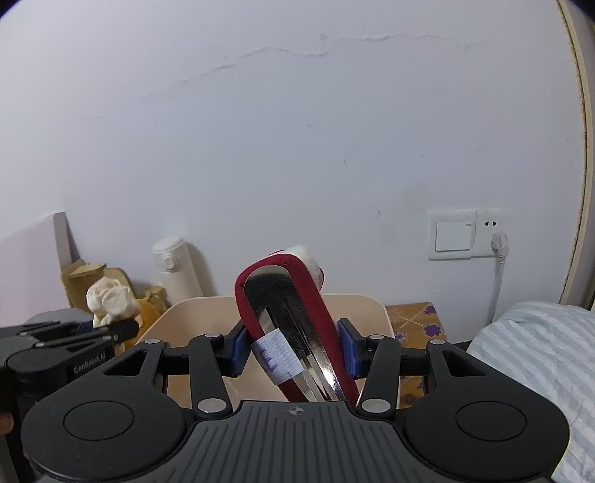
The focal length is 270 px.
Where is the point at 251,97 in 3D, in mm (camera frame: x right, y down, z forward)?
(-67, -249, 368)

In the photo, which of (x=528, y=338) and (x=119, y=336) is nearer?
(x=119, y=336)

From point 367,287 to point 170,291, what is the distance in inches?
13.92

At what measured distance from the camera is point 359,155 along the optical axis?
0.39 m

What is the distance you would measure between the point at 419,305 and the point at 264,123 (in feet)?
1.35

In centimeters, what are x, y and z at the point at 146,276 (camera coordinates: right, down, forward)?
(-32.5, 3.4, 54.5)

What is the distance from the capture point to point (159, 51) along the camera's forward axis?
1.105ft

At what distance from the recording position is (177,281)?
1.485ft

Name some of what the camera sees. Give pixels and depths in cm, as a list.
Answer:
- dark red hair clip (294, 320): 11.6 cm
- beige container (376, 303): 31.4 cm

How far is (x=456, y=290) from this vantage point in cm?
46.5

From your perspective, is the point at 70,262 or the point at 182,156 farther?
the point at 70,262

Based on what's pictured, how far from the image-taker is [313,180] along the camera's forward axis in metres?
0.42

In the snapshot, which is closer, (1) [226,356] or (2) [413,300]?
(1) [226,356]

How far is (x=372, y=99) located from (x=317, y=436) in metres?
0.42

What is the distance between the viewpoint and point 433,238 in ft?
1.40

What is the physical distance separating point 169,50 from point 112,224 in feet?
1.22

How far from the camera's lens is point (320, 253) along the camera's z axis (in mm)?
470

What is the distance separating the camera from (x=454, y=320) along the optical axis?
1.614 feet
